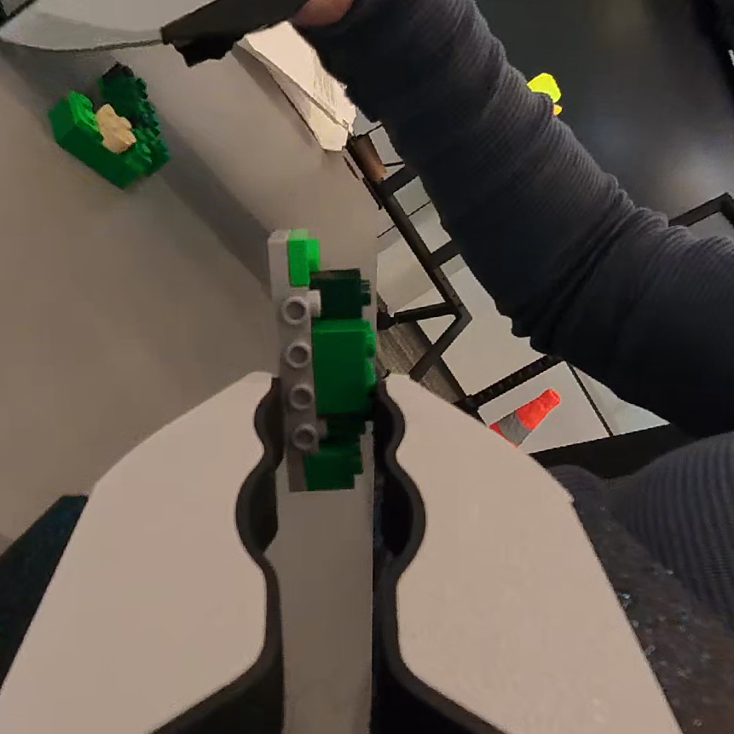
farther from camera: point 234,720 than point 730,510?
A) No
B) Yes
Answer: A
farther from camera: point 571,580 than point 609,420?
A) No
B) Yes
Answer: A
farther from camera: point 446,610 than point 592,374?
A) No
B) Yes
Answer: A
